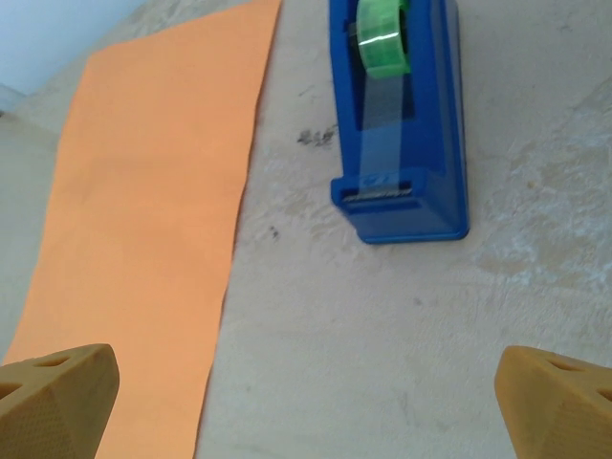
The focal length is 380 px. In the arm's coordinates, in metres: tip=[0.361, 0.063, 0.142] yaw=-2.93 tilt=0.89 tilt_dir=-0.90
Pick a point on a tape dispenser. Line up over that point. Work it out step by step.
Tape dispenser: at (402, 144)
Spot straight below the gripper: (422, 352)
Offset right in the image ~ 0.010 m (measured in the arm's xy plane; from this camera angle, the point appears left of the landing spot)
Offset up in the image ~ 0.096 m
Image right, in the arm's axes = (cos(yaw), sin(yaw)) = (cos(-2.93), sin(-2.93)) = (-0.978, -0.210)
Image up, in the arm's axes = (-sin(yaw), cos(yaw)) = (0.210, -0.978)
Move = offset right * image right + offset up * image up = 0.010 * (-0.978, -0.210) + 0.096 * (0.210, -0.978) = (0.010, -0.096) m
New position = tip + move = (0.361, 0.063) + (0.010, -0.096) = (0.371, -0.033) m
Distance to move = sqrt(0.010**2 + (-0.096)**2) = 0.097 m
Lined up before moving (within 0.02 m)? 0.097 >= 0.02, so no
